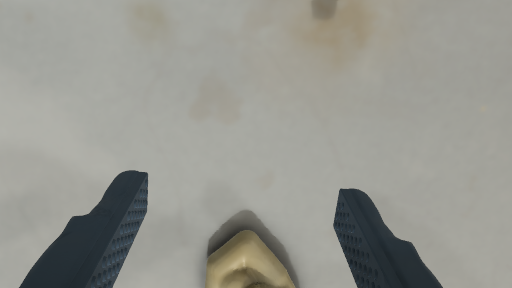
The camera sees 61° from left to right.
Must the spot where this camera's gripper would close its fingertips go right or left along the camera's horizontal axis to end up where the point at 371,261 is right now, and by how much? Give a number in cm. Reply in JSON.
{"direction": "right", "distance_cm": 3.8}

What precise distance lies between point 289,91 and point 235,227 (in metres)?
0.08

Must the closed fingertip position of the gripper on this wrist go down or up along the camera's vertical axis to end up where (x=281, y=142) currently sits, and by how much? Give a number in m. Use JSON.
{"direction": "up", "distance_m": 0.022}

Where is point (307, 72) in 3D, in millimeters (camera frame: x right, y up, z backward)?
(26, 36, -217)

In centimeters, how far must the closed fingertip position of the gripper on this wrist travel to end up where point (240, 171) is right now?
6.1

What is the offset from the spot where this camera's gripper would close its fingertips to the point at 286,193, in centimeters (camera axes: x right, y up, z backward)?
(2.1, -0.5, -6.3)

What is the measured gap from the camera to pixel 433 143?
22.7cm

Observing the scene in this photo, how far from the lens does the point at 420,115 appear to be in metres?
0.22

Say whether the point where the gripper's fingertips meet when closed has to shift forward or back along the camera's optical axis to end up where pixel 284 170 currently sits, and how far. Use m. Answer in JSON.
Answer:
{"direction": "forward", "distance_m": 0.061}

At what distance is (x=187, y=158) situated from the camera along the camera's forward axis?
225mm

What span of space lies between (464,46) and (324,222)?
0.12 meters

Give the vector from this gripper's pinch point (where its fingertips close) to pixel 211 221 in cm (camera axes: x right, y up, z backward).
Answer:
(-1.9, -2.0, -6.6)

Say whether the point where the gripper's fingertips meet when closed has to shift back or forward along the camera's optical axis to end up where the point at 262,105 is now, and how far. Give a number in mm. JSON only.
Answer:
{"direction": "forward", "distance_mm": 53}

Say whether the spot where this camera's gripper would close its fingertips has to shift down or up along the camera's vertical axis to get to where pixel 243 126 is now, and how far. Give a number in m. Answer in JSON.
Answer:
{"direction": "up", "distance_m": 0.031}

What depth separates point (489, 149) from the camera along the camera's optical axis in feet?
0.75

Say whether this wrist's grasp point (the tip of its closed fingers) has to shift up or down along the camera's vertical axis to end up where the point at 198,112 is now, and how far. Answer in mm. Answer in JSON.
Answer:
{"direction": "up", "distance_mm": 38}

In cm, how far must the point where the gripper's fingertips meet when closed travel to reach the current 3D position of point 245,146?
6.1

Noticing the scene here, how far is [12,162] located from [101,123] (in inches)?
2.02

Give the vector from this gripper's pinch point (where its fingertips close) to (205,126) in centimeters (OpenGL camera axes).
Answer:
(-2.1, 3.1, -5.5)

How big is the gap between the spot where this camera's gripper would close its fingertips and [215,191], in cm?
6.4
